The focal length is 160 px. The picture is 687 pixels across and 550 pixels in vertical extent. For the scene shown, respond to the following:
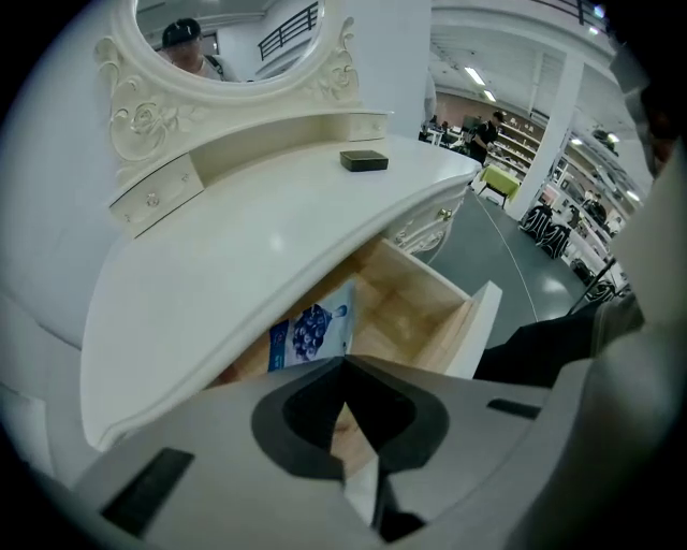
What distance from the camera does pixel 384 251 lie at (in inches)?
8.87

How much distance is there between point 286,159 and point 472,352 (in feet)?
1.409

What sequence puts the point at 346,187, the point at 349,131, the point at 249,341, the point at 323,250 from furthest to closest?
1. the point at 349,131
2. the point at 346,187
3. the point at 323,250
4. the point at 249,341

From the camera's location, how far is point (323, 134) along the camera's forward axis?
39.4 centimetres

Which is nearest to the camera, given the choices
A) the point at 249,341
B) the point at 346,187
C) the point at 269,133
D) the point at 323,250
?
the point at 249,341

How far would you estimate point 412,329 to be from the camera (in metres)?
0.224

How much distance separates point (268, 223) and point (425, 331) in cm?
25.1

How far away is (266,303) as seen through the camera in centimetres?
10.6

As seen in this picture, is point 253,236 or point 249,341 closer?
point 249,341

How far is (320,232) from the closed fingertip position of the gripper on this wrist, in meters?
0.102

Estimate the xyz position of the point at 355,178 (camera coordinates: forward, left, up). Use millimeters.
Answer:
(212, -21, 139)

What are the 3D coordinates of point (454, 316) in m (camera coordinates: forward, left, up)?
(0.162, -0.131, -0.047)

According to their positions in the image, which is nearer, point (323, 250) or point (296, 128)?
point (323, 250)

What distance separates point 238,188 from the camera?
0.722ft

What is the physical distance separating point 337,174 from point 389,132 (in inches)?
24.99

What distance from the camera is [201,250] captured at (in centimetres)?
13.8

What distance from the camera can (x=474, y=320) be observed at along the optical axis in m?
0.122

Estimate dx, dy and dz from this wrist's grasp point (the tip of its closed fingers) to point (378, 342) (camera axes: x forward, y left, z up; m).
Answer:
(0.107, -0.045, -0.040)

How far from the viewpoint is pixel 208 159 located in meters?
0.256

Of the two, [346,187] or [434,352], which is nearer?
[434,352]

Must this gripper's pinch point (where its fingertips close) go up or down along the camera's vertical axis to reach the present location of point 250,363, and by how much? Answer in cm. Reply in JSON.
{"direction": "down", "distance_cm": 7.1}

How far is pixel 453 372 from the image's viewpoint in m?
0.100

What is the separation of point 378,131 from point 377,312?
0.519 meters

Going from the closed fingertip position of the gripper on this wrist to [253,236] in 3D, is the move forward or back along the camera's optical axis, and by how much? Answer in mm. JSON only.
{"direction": "forward", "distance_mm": 34}

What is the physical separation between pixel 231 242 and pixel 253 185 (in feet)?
0.454

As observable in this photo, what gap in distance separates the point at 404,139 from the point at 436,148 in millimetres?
128

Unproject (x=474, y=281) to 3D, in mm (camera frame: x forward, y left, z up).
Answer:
(1093, -1079, -48)
